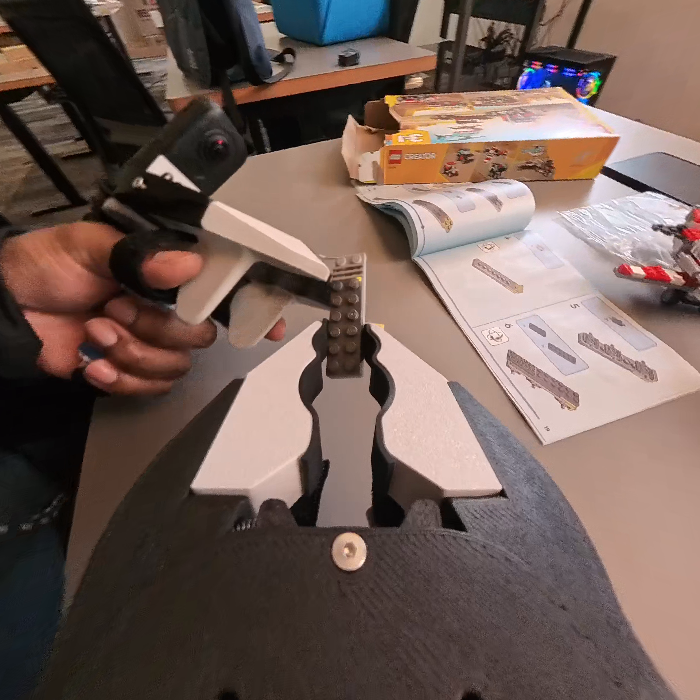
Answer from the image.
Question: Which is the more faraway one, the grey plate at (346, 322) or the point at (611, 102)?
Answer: point at (611, 102)

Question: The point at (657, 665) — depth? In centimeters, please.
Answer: 12

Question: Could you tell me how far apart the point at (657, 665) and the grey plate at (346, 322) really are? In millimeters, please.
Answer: 196

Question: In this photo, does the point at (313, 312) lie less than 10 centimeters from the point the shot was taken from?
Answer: No.

